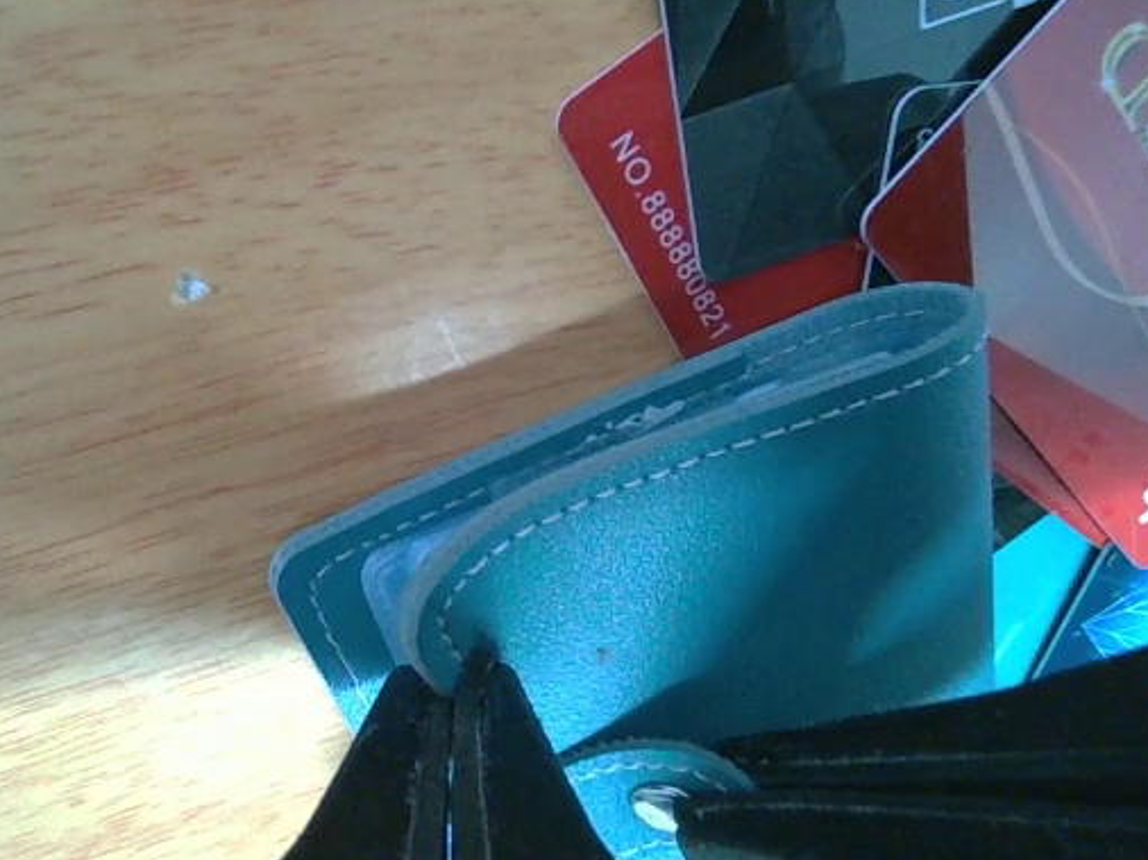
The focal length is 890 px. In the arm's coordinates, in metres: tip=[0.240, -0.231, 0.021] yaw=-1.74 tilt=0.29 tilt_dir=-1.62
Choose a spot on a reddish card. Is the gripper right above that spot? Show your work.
Reddish card: pixel (1037, 196)
Where the gripper would land: (418, 634)
Error right in the picture ~ 0.071 m
Error up in the picture ~ 0.051 m
Picture right, in the arm's axes = (cos(yaw), sin(yaw)) = (cos(-1.74), sin(-1.74)) = (-0.168, -0.986)
Picture up, in the arm's axes = (-sin(yaw), cos(yaw)) = (0.986, -0.168)
Move = error right * picture right + error up * picture up = 0.071 * (-0.168, -0.986) + 0.051 * (0.986, -0.168) = (0.038, -0.079) m
Goal = tip + move = (0.240, -0.231) + (0.038, -0.079) = (0.278, -0.310) m
Length of the move = sqrt(0.038**2 + (-0.079)**2) = 0.088 m
Lined up (within 0.02 m)? 0.088 >= 0.02, so no
